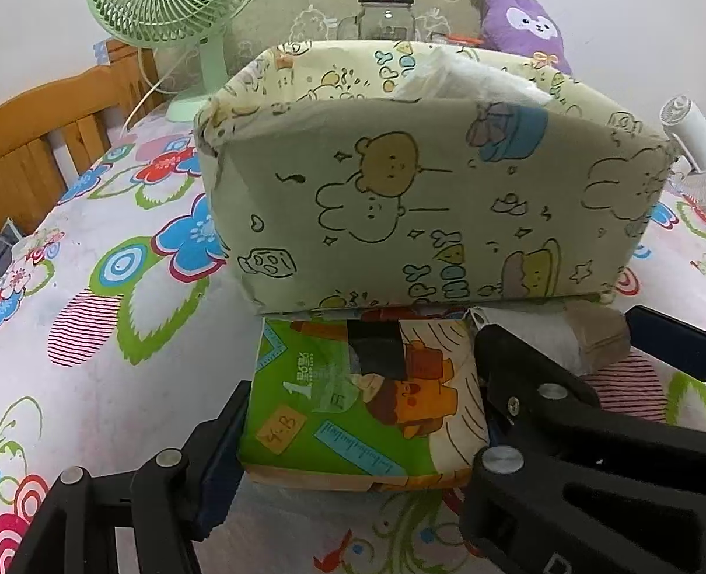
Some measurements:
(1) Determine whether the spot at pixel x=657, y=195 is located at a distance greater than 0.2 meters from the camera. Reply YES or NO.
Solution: NO.
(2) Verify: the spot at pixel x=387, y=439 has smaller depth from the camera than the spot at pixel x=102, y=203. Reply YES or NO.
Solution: YES.
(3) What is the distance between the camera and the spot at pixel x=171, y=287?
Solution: About 0.185 meters.
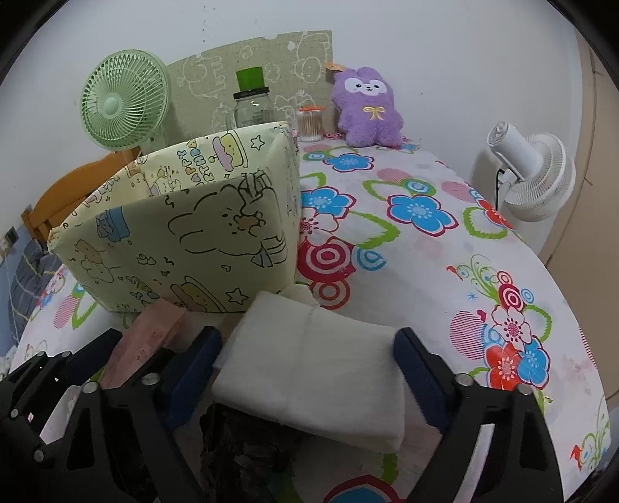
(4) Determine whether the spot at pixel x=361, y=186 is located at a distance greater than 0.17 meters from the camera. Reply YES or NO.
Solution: YES.
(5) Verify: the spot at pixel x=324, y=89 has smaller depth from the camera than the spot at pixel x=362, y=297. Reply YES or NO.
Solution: NO.
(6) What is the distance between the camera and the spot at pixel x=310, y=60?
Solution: About 0.405 meters.
